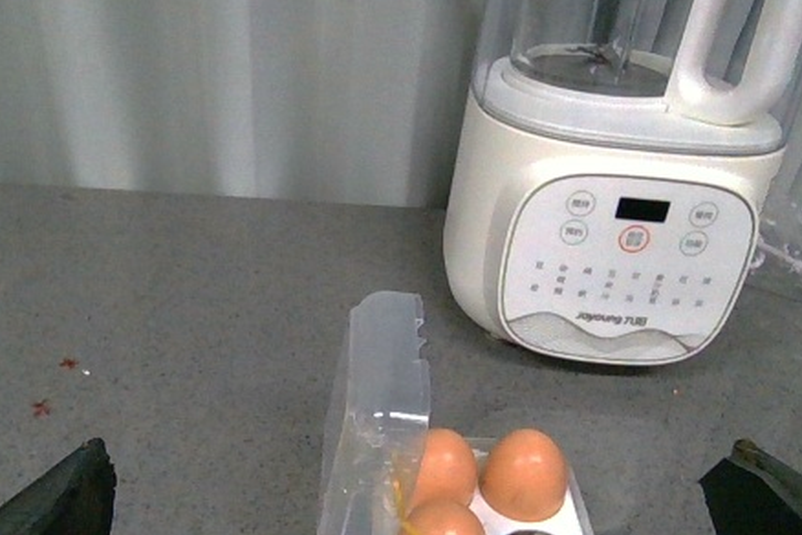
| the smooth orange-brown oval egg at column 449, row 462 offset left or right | 41 millimetres right |
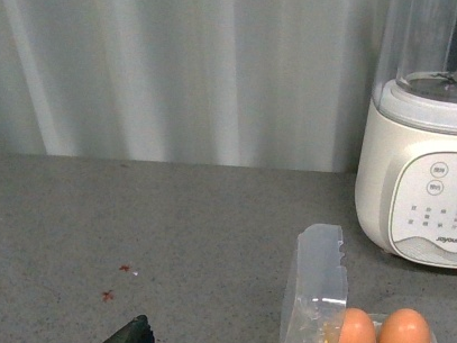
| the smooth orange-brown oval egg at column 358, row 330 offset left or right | 41 millimetres right |
